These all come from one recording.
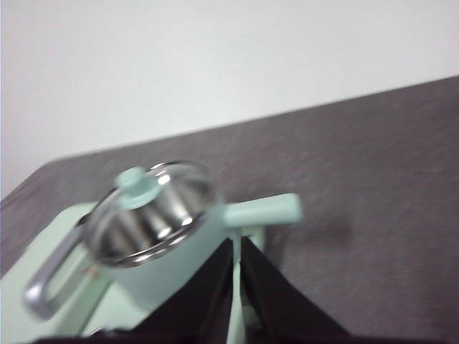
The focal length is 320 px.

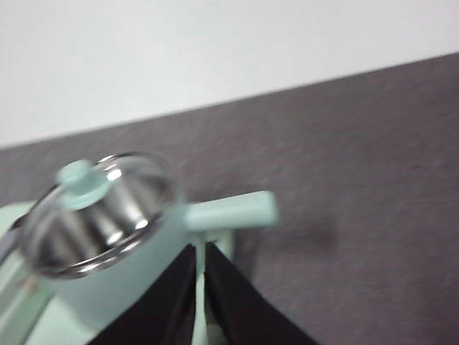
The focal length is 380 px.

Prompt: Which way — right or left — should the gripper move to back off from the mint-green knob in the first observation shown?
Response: Right

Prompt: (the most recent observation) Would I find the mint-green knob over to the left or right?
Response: Left

